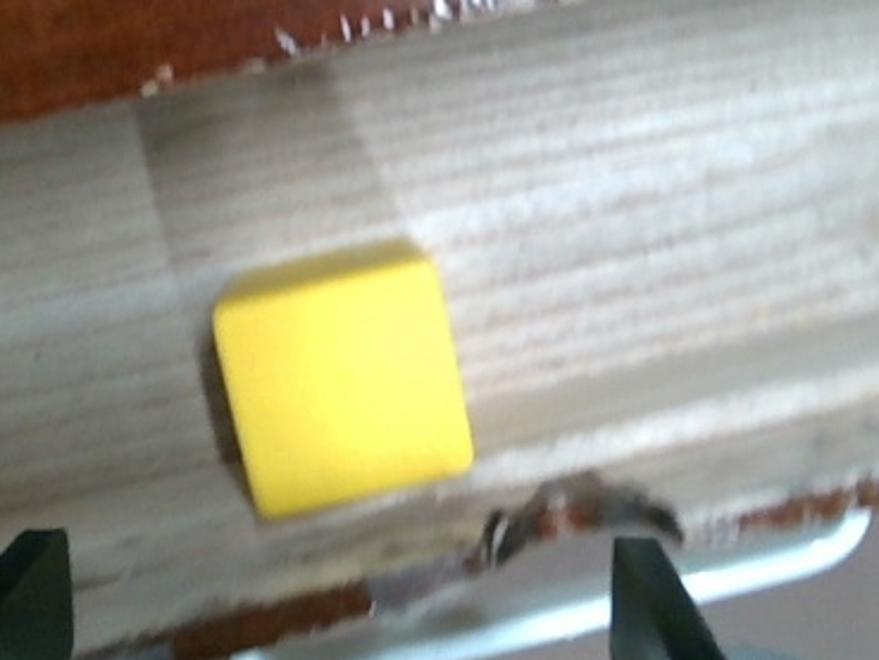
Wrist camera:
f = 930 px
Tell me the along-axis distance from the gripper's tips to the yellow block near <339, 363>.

4.4 cm

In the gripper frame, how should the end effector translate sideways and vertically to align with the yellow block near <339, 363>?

left by 0.5 cm, then up by 2.4 cm

